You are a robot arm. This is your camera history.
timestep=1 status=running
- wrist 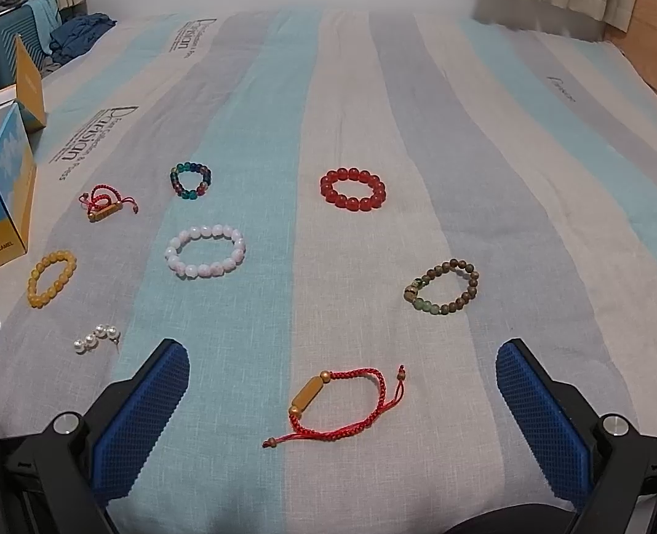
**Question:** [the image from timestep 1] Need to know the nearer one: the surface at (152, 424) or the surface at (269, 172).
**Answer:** the surface at (152, 424)

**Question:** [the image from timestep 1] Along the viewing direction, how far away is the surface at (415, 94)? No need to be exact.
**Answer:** 65cm

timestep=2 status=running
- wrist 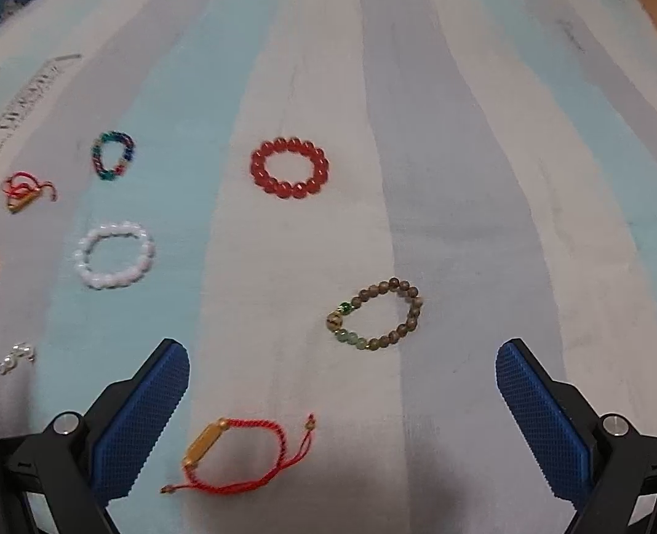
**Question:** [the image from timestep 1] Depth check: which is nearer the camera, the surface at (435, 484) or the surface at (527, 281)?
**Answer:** the surface at (435, 484)

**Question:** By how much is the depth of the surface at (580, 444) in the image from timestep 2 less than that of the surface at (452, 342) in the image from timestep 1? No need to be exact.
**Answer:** 23cm

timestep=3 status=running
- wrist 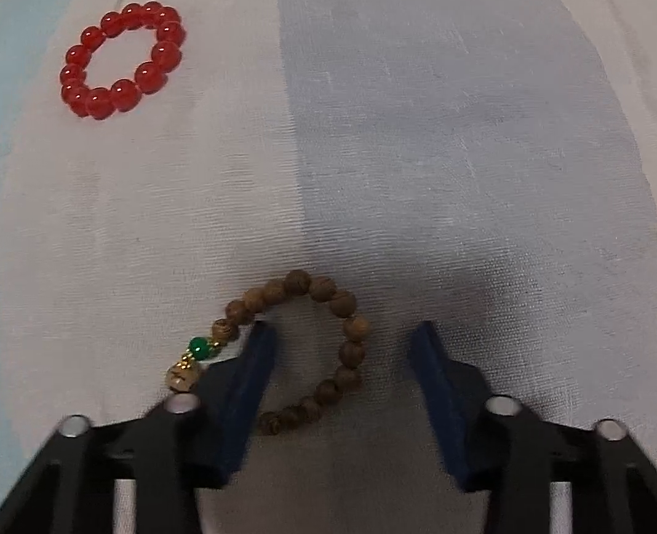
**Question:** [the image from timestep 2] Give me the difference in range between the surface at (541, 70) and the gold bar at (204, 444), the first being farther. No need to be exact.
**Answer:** 27cm

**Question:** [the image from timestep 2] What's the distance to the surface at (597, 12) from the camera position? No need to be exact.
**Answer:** 68cm

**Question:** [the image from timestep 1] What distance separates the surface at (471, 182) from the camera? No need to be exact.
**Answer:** 44cm

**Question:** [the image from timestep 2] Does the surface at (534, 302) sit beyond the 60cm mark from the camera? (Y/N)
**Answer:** N

